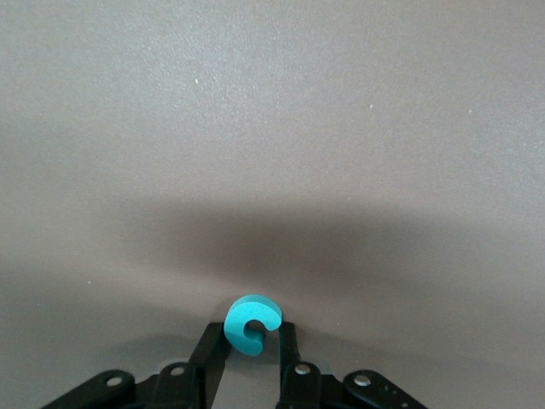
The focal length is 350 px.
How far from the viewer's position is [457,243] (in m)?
0.150

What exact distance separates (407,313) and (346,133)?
0.278 feet

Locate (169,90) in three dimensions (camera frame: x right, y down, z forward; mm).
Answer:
(-41, -46, 139)

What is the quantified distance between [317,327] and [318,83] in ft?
0.345

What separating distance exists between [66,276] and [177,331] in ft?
0.179

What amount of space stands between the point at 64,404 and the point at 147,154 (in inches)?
3.57

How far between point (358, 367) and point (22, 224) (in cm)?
16.2

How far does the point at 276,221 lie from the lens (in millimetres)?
147

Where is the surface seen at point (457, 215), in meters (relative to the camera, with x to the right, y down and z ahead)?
(0.080, 0.005, 0.148)

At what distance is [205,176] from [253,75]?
4.5 centimetres

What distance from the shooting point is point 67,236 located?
0.482 feet

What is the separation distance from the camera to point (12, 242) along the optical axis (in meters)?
0.147

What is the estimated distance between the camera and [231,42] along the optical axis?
0.136m

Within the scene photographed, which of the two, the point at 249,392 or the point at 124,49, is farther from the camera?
the point at 249,392

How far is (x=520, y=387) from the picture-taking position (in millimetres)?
161

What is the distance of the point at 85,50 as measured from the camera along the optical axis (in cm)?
13.6

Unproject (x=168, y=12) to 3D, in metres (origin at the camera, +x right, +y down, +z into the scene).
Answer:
(-0.040, -0.074, 0.134)

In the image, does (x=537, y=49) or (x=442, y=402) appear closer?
(x=537, y=49)

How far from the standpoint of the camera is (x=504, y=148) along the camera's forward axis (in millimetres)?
144

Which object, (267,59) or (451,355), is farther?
(451,355)

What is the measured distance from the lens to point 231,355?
15.6 centimetres
